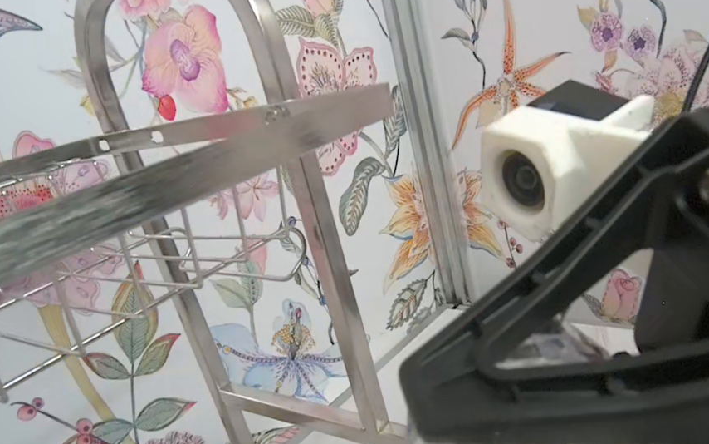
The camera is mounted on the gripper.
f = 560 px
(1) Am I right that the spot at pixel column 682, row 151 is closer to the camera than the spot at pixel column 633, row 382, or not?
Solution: no
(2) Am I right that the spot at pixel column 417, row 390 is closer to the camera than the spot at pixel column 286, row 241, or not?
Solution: yes
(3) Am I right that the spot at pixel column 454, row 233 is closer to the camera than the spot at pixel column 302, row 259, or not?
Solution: no
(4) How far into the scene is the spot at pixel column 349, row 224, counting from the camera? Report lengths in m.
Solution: 0.741 m
